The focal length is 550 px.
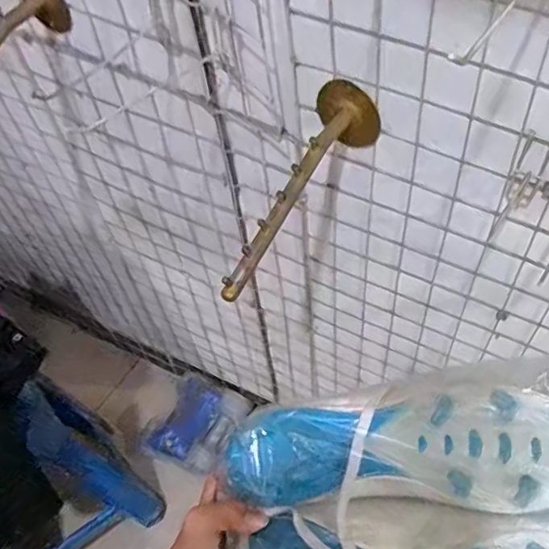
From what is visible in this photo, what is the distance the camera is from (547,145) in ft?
1.664

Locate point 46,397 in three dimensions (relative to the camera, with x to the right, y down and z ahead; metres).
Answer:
(-0.479, 0.267, 1.225)

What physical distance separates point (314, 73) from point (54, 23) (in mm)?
368

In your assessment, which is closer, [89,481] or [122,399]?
[89,481]

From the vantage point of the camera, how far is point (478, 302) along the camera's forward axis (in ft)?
2.339

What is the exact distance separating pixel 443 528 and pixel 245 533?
0.139 meters

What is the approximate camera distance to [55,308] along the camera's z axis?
5.424ft

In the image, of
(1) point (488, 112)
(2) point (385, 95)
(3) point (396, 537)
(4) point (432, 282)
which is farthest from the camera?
(4) point (432, 282)

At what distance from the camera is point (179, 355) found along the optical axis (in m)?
1.469

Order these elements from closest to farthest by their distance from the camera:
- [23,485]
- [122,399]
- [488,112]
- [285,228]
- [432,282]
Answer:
[488,112]
[432,282]
[285,228]
[23,485]
[122,399]

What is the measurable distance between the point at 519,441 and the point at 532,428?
12 millimetres

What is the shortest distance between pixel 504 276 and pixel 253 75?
37.0 cm

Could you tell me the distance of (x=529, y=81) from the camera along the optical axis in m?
0.479

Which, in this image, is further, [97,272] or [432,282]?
[97,272]

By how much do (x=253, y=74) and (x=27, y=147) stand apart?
62.9 centimetres

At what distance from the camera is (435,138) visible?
0.577 meters

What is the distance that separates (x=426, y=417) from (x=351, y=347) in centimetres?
61.5

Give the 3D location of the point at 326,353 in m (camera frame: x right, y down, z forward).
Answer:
(0.098, 0.150, 1.025)

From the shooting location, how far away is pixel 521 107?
49.9 centimetres

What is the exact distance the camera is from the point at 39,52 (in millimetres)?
850

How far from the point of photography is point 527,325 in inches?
26.83

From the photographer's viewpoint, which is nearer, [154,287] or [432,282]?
[432,282]

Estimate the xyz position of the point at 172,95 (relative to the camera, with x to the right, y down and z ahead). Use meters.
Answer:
(-0.122, -0.220, 0.760)
